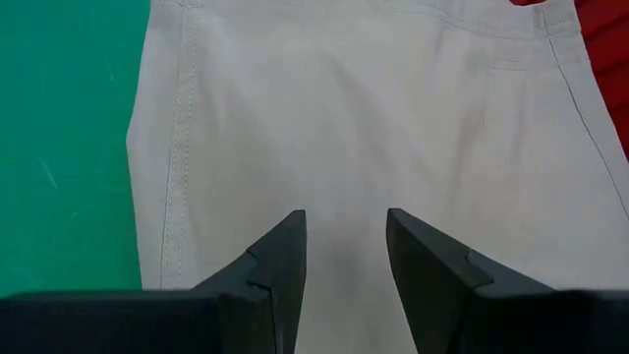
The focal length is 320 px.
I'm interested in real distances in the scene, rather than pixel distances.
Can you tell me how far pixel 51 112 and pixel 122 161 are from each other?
0.050 meters

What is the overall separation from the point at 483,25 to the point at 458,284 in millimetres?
245

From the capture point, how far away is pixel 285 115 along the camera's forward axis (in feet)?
0.605

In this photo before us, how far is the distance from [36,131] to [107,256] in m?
0.087

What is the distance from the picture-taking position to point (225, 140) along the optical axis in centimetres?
17.5

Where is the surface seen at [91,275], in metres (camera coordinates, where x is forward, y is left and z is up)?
(0.186, 0.131, -0.058)

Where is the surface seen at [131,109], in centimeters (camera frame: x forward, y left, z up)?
(21.2, 12.2, 4.6)

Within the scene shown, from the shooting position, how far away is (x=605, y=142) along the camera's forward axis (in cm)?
21.8

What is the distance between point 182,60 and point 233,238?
0.108 meters

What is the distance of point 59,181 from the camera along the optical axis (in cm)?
19.0

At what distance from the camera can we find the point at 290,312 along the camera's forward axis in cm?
7.8

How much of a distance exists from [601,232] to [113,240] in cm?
30.3

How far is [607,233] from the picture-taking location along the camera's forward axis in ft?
0.650

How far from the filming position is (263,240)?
0.081 meters

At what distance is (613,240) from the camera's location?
197mm

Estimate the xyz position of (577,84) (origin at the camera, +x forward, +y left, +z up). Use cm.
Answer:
(23.3, -19.5, 6.9)

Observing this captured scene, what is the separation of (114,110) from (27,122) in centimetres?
4.7

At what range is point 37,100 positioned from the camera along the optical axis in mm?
195
